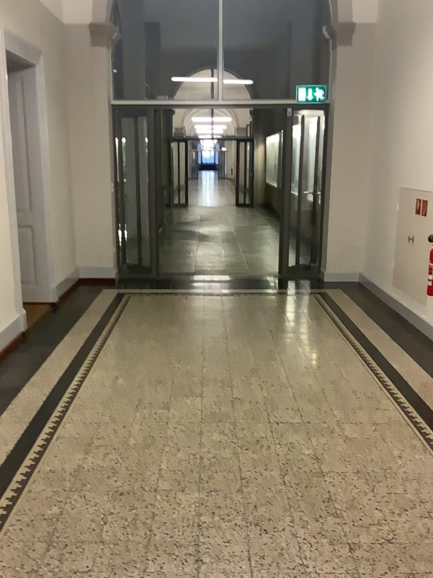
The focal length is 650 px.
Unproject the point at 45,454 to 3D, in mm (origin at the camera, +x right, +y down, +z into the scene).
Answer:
(-891, 858, 3345)

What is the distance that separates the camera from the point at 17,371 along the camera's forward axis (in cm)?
457

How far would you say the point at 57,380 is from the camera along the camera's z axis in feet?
14.5

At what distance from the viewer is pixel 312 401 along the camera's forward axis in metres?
4.09

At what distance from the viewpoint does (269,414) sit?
390cm

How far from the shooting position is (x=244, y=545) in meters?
2.57

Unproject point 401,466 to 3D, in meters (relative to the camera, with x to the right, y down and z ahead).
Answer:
(0.92, 0.88, 3.25)

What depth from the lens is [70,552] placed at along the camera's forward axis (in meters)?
2.51

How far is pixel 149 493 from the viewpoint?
2964 mm

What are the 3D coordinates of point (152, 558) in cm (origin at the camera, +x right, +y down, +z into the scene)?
(-25, 104, 248)

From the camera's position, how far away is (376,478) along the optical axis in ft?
10.2

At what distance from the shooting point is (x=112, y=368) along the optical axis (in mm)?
4688
